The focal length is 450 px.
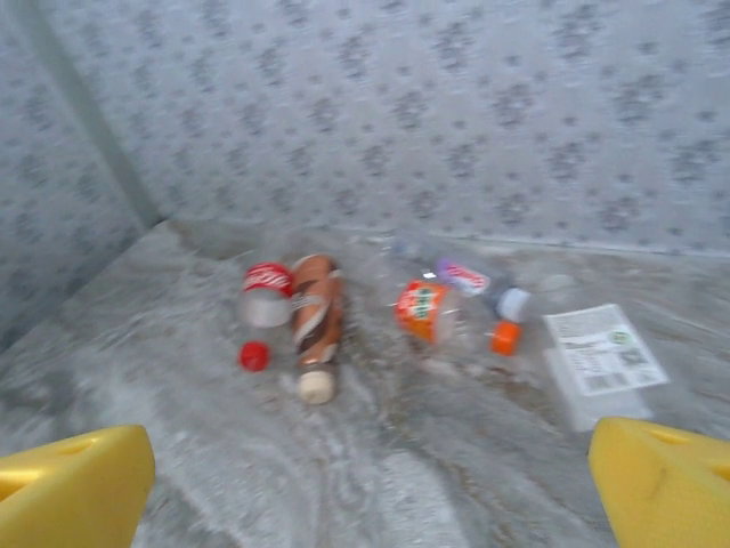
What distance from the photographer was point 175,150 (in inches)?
28.38

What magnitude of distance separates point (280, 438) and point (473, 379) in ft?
0.61

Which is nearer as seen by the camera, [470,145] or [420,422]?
[420,422]

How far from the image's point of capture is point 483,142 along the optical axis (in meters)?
0.51

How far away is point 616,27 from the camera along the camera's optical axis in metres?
0.39

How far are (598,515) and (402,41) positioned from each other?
46.4 cm

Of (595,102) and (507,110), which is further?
(507,110)

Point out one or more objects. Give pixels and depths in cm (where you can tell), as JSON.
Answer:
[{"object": "orange cap", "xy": [505, 337], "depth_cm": 39.3}, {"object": "loose red cap", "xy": [254, 357], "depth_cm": 43.9}, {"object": "white printed label", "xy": [599, 351], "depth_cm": 34.9}, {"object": "slim clear bottle", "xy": [465, 276]}]

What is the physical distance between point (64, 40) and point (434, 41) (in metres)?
0.57

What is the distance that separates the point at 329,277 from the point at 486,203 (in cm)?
22.5

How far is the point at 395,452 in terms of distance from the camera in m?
0.37

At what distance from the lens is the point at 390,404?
41.1 centimetres

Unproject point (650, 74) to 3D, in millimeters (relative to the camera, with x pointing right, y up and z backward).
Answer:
(261, 183, -404)

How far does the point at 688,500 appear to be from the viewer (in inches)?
2.63

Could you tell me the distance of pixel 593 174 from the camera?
482 millimetres

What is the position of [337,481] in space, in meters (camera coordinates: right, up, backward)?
(-0.024, -0.170, -0.365)

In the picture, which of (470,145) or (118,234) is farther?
(118,234)

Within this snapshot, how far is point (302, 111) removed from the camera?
57.8 cm
